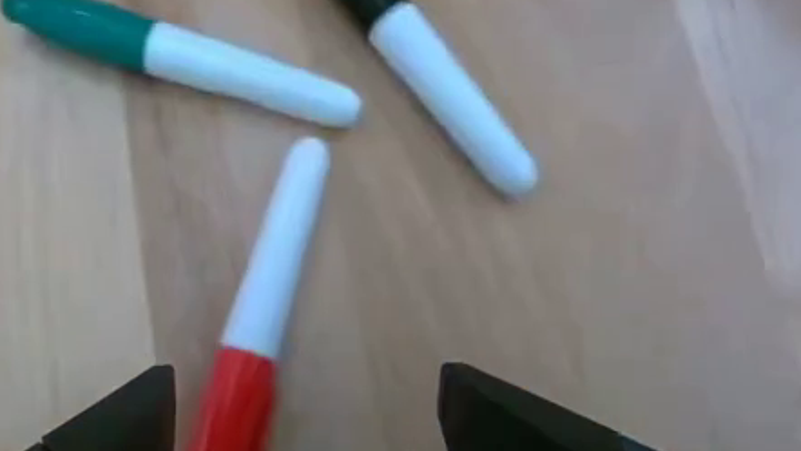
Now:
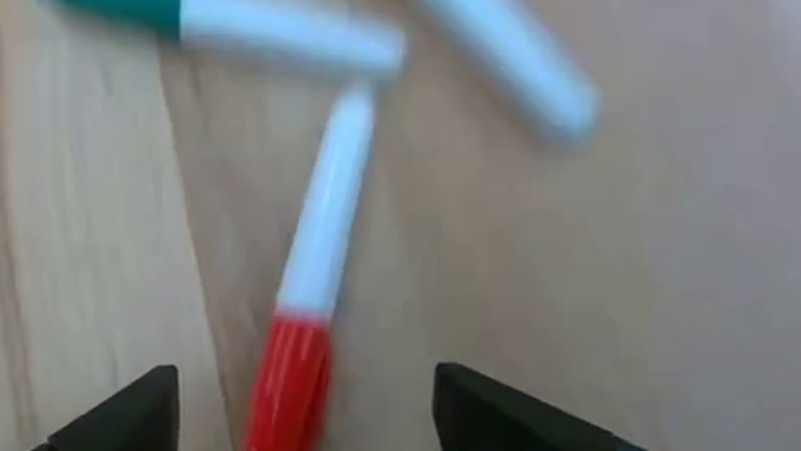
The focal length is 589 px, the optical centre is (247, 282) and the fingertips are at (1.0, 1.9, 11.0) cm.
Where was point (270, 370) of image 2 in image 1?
[211, 403]
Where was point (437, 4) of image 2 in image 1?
[394, 54]
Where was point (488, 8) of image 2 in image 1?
[441, 65]
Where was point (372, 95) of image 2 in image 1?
[328, 139]
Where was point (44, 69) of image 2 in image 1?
[9, 92]
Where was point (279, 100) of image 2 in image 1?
[238, 136]
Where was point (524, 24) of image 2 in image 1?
[476, 83]
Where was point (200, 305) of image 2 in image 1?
[147, 331]
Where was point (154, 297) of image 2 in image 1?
[102, 321]
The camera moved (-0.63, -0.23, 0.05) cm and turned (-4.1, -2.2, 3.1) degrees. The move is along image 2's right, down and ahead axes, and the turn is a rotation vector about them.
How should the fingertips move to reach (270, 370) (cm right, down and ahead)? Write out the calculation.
Same point in image 1: (211, 403)
Lens distortion: small
Without the rotation = (211, 403) rotated by (4.1, 2.2, -3.1) degrees = (239, 361)
Shift in x = 239 - 270 = -31 px
Pixels from centre = 239 - 247 = -8 px
Depth = (focal length * move right - pixels from centre * move ahead) / shift = (589 * (-0.63) - (-8) * 0.05) / (-31) = (-371.07 - (-0.4)) / (-31) = -370.67 / (-31) = 12.0 cm
Right of the camera = (x - centre x) * depth / focal length = (270 - 247) * 12.0 / 589 = 0.5 cm
Down from the camera = (y - centre y) * depth / focal length = (370 - 282) * 12.0 / 589 = 1.8 cm
From the fingertips = (right, down, depth) - fingertips = (0.5, 1.8, 12.0) - (1.0, 1.9, 11.0) = (-0.5, -0.1, 1.0) cm
Between the fingers? maybe
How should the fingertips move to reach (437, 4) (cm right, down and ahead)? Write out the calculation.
Same point in image 1: (394, 54)
Lens distortion: small
Without the rotation = (394, 54) rotated by (4.1, 2.2, -3.1) degrees = (409, -7)
Shift in x = 409 - 437 = -28 px
Pixels from centre = 409 - 247 = 162 px
Depth = (focal length * move right - pixels from centre * move ahead) / shift = (589 * (-0.63) - 162 * 0.05) / (-28) = (-371.07 - 8.1) / (-28) = -379.17 / (-28) = 13.5 cm
Right of the camera = (x - centre x) * depth / focal length = (437 - 247) * 13.5 / 589 = 4.4 cm
Down from the camera = (y - centre y) * depth / focal length = (4 - 282) * 13.5 / 589 = -6.4 cm
From the fingertips = (right, down, depth) - fingertips = (4.4, -6.4, 13.5) - (1.0, 1.9, 11.0) = (3.4, -8.3, 2.5) cm
Between the fingers? no
